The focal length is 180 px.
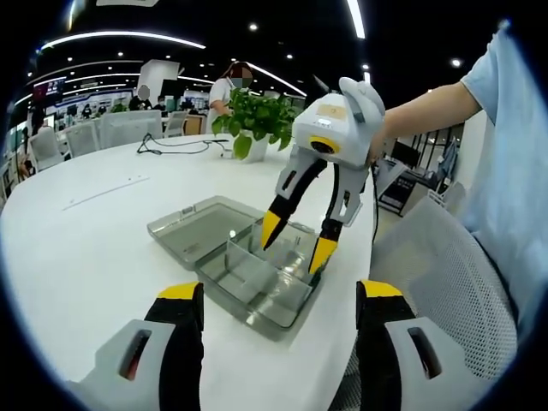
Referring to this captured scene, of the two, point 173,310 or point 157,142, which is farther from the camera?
point 157,142

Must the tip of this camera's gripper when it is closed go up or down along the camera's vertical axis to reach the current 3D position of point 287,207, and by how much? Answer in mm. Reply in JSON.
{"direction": "up", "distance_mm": 55}

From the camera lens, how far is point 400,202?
2.60 metres

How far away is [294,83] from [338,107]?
5.91 meters

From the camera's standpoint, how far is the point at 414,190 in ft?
7.86

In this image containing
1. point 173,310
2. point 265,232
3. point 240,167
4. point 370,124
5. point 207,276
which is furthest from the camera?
point 240,167

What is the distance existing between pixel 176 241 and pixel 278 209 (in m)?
0.14

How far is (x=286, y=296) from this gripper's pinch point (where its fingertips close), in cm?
8.8

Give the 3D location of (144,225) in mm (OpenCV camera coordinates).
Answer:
(-233, 37, 250)

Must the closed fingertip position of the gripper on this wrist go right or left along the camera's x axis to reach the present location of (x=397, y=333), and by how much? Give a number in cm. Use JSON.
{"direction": "right", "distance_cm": 4.4}

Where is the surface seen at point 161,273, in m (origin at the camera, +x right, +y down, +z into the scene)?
(-0.150, 0.089, 0.184)

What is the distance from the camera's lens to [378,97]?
0.11 metres

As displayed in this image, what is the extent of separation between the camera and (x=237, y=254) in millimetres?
203

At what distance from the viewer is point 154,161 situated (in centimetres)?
53.1

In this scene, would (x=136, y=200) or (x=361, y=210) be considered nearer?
(x=136, y=200)

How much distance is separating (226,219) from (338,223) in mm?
181

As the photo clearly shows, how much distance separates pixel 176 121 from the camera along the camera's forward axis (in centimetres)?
228.0

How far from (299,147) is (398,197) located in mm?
3121

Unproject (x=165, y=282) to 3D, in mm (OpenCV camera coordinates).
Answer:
(-138, 96, 175)

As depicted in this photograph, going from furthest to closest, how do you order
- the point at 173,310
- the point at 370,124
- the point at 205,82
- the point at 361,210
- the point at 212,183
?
the point at 205,82 → the point at 361,210 → the point at 212,183 → the point at 370,124 → the point at 173,310

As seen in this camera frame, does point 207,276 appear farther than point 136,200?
No

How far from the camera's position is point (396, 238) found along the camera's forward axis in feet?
0.98

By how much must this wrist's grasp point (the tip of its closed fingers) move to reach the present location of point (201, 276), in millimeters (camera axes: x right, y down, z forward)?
(-81, 14, 44)

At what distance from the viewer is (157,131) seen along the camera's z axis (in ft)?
2.94

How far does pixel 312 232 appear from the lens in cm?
26.7

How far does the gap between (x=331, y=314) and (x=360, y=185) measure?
159mm

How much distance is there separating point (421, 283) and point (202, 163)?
0.68 metres
